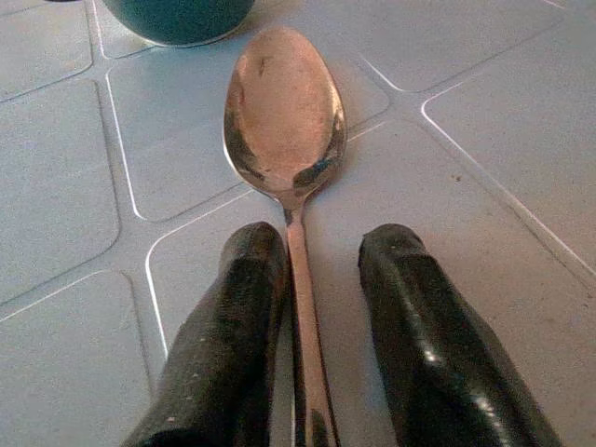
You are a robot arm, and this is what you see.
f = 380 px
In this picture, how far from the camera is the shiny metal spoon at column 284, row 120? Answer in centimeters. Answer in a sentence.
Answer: From the viewpoint of this photo, the shiny metal spoon at column 284, row 120 is 13.3 centimeters away.
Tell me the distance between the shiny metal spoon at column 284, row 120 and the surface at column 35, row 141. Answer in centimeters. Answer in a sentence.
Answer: The straight-line distance between the shiny metal spoon at column 284, row 120 and the surface at column 35, row 141 is 9.9 centimeters.
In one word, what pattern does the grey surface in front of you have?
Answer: Tiled
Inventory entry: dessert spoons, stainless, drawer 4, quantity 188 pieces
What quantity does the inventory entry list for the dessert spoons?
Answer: The inventory entry lists 188 pieces.
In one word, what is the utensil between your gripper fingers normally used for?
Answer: Eating
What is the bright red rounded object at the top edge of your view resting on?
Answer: The rounded object at the top is dark teal green, not red, and it rests on the grey surface.
